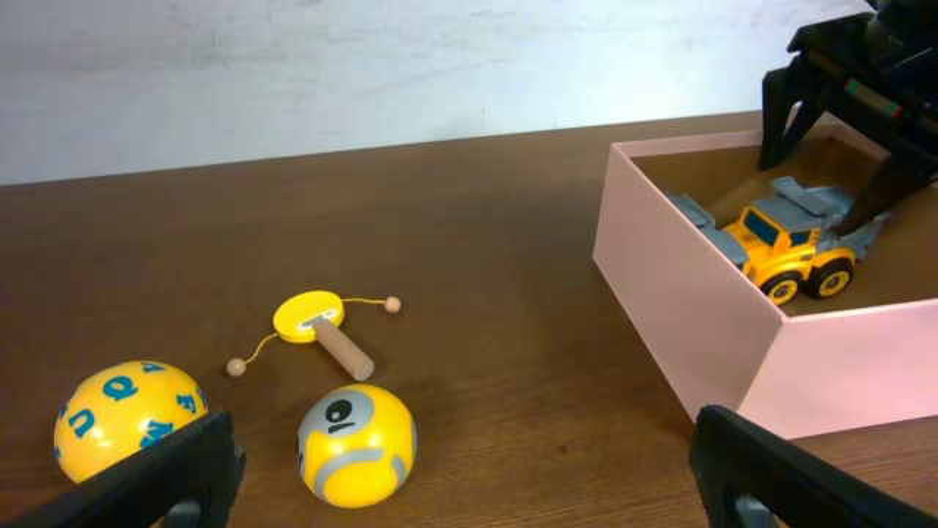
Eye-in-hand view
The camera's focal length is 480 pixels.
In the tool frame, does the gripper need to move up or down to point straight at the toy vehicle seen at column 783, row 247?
down
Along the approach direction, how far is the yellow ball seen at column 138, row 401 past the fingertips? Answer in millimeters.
101 millimeters
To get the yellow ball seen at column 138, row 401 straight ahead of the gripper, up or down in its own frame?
down
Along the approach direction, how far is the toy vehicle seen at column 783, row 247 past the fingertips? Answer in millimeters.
216 millimeters
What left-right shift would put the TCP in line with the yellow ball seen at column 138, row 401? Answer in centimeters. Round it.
16 centimeters to the left
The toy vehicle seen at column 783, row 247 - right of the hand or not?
yep
